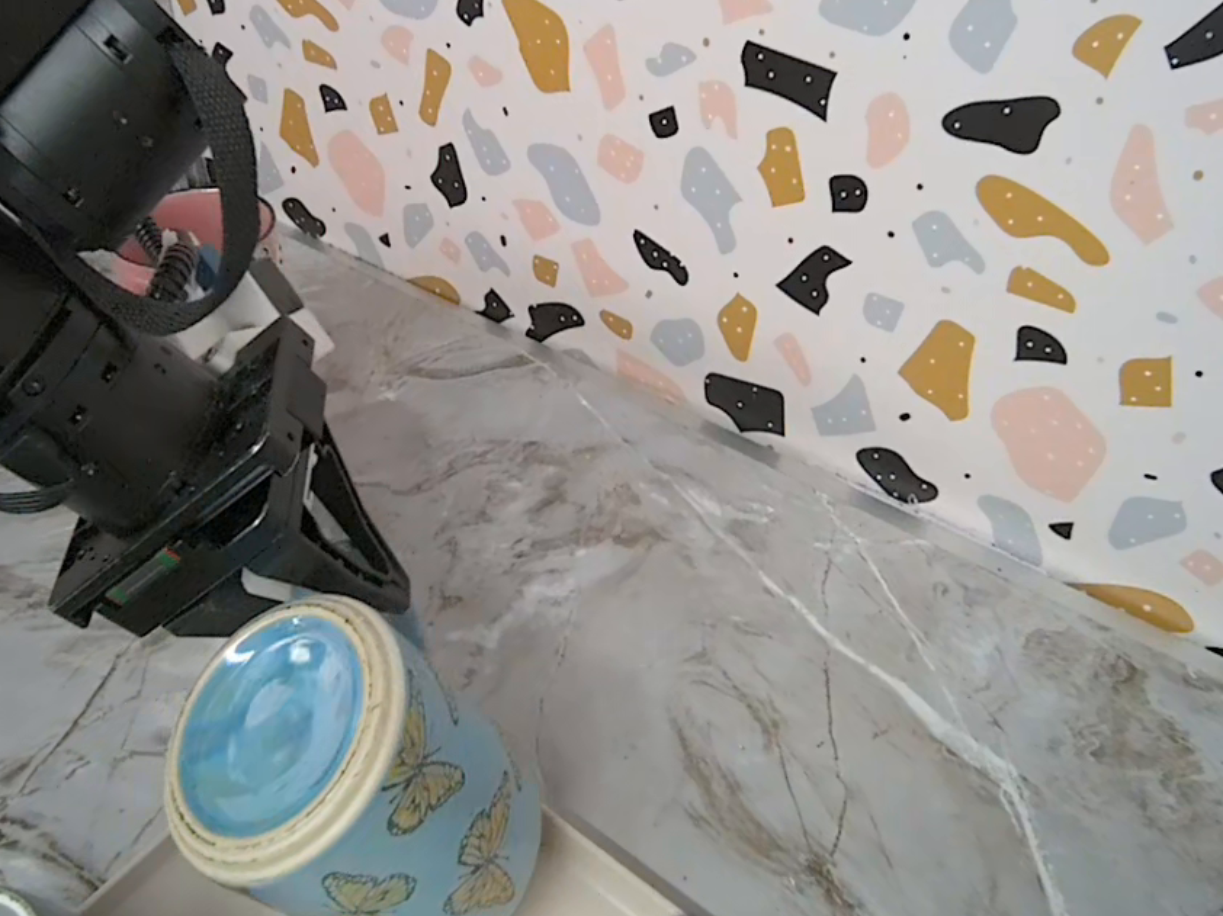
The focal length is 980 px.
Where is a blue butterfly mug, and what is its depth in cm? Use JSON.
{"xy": [352, 802], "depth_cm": 26.5}
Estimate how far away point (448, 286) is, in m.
0.73
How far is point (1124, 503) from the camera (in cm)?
50.6
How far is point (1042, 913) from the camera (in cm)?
38.5
